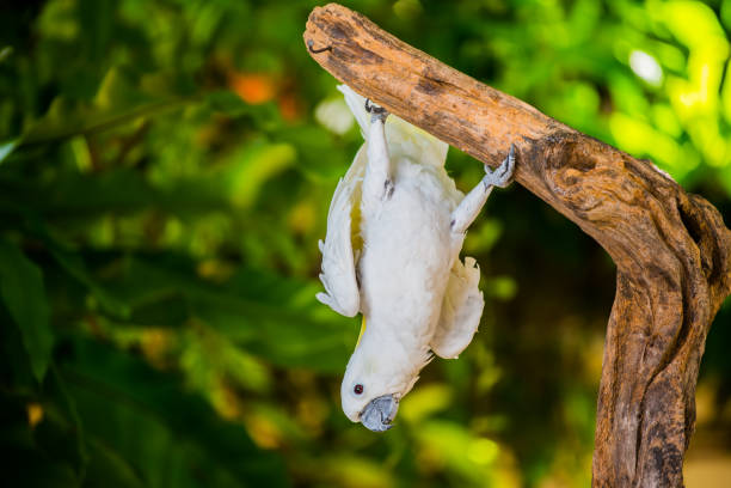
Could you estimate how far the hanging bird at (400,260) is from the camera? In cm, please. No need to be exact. That's 108 centimeters.
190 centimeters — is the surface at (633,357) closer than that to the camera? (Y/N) Y.
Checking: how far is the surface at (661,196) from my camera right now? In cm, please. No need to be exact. 105 centimeters.
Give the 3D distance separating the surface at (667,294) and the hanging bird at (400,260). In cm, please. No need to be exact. I'd say 27 centimeters.
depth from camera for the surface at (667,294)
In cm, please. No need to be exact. Maybe 107 centimeters.
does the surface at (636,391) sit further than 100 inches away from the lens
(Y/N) N.
